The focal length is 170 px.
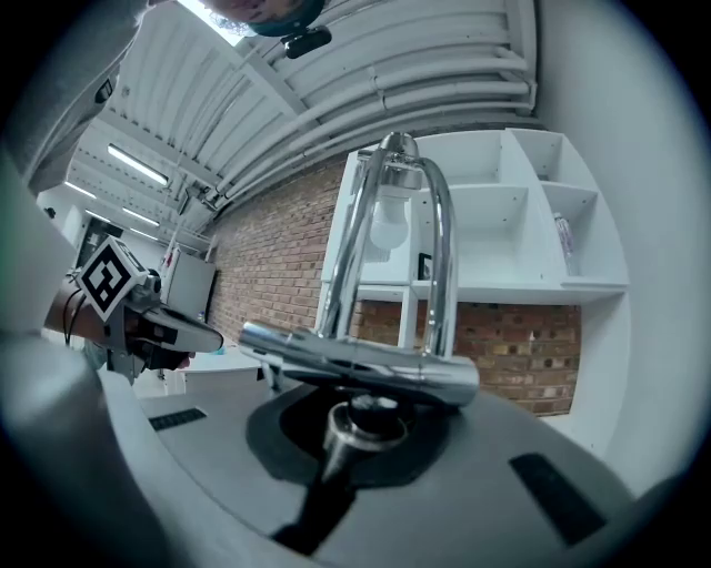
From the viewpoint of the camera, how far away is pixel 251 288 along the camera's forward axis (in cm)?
132.4

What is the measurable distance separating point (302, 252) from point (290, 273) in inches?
6.78

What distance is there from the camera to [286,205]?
1425 millimetres

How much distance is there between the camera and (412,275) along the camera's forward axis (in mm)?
454

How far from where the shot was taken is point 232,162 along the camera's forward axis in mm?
1773

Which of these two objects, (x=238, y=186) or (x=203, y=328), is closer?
(x=203, y=328)

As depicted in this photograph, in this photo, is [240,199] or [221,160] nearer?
[221,160]

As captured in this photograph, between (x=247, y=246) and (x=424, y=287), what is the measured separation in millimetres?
1810

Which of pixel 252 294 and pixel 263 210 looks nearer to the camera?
pixel 252 294

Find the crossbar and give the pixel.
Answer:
[357,361]

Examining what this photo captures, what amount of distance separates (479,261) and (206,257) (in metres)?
3.18

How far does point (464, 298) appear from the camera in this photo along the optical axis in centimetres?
52.0

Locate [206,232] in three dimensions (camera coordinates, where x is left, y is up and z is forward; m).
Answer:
(3.351, 1.098, 2.901)

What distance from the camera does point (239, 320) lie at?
4.278ft

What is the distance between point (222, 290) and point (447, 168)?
7.528 feet

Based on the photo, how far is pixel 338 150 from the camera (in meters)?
1.32

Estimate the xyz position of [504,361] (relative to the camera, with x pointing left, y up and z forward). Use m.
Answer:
(-0.574, -0.309, 0.488)

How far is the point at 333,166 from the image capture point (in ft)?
4.17
